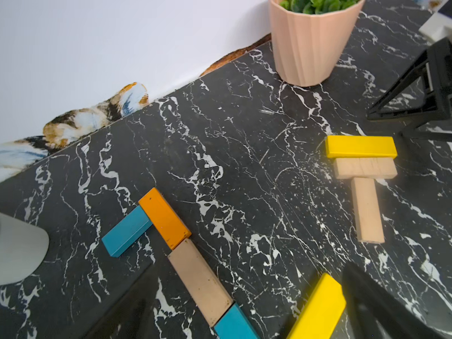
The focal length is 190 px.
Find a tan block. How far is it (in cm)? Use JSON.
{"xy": [208, 292], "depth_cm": 21.3}
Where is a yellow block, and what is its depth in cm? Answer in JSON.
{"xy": [319, 318], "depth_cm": 19.1}
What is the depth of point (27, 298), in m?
0.242
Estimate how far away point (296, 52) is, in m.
0.280
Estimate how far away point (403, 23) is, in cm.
40.8
